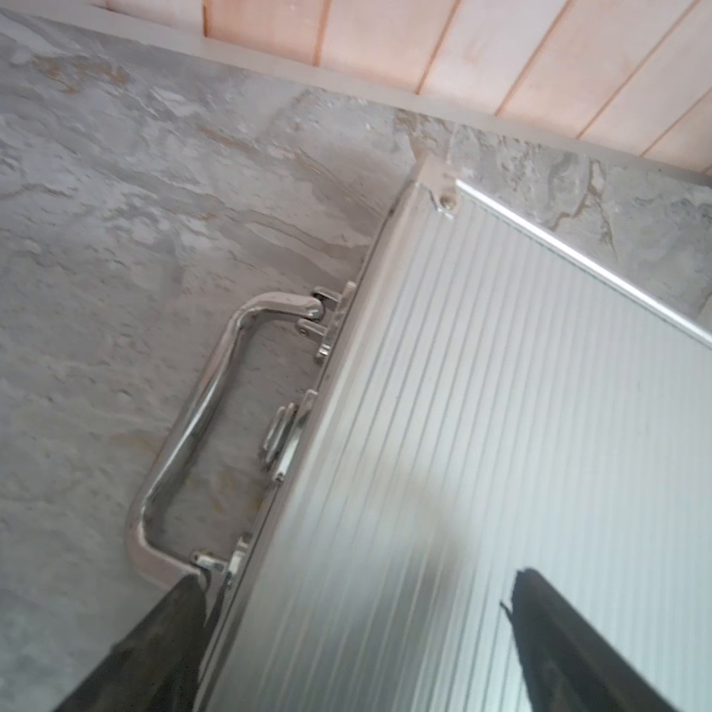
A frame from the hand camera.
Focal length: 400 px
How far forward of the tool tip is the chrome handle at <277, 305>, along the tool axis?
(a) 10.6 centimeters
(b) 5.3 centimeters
(a) 10.6 centimeters
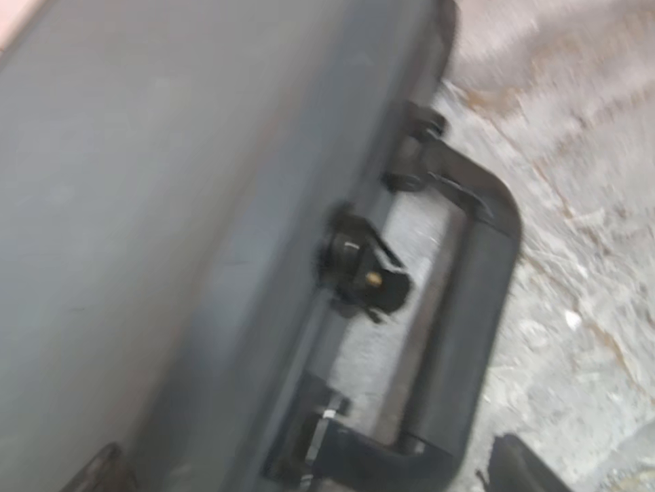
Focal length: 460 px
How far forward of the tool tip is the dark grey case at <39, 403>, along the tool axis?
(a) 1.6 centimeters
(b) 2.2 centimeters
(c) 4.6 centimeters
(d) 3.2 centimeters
(d) 3.2 centimeters
